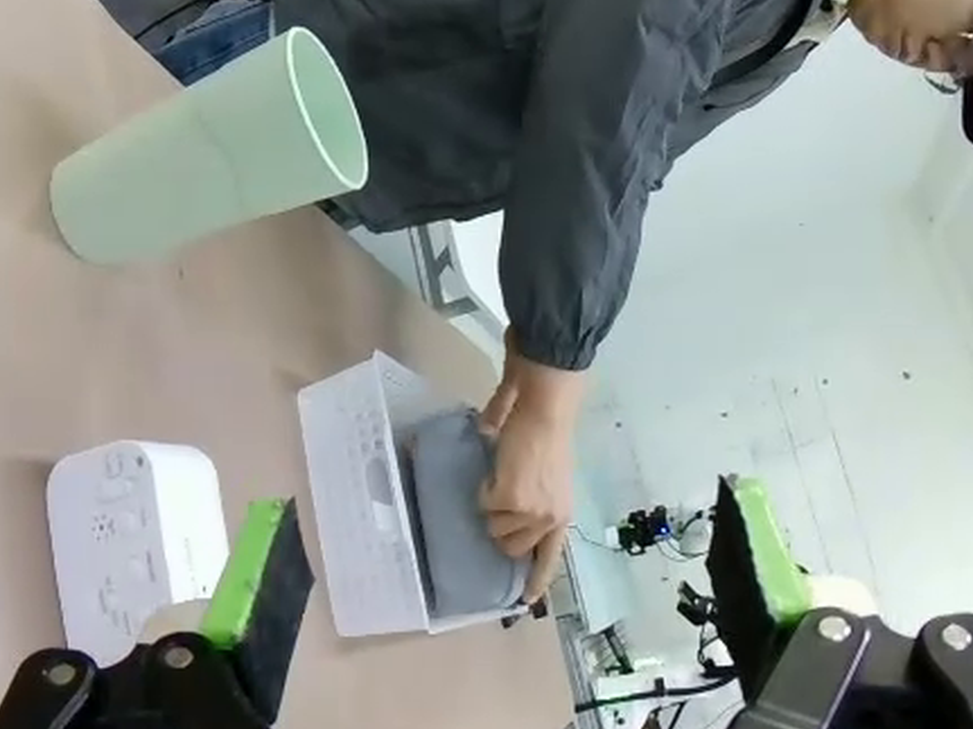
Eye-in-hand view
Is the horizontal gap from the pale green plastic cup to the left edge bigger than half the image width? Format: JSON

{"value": "no"}

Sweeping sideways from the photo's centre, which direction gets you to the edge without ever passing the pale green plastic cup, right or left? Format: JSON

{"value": "right"}

